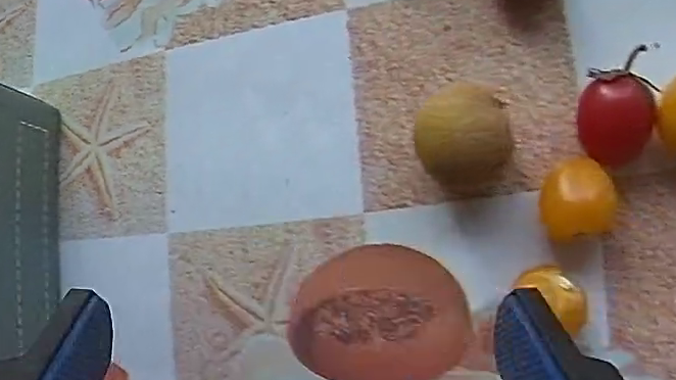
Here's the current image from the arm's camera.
Question: When the dull yellow fruit @ (461, 128) is dragged toward the photo's centre, which side of it leads, left or right?
[A] right
[B] left
Answer: B

Question: For a person standing where the camera is and facing the same way, which hand, right or left, is farther from the dull yellow fruit @ (461, 128)?
[A] left
[B] right
Answer: A

